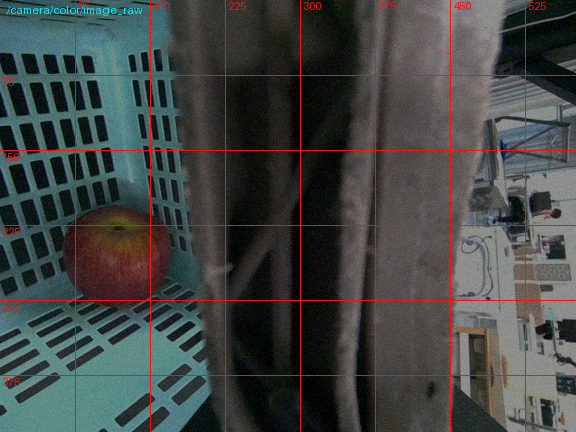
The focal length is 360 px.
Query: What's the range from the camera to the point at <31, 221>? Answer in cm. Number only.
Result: 26.5
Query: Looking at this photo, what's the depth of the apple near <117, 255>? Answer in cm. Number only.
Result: 25.5
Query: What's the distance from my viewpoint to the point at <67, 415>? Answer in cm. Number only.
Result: 20.7
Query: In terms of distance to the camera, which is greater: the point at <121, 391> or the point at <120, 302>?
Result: point at <120, 302>
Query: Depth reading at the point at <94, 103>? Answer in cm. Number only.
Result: 27.7
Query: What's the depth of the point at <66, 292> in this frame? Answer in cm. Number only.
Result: 29.2
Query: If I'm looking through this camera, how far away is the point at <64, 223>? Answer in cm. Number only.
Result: 28.4
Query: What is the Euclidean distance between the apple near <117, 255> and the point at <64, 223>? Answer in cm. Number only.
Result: 6.7
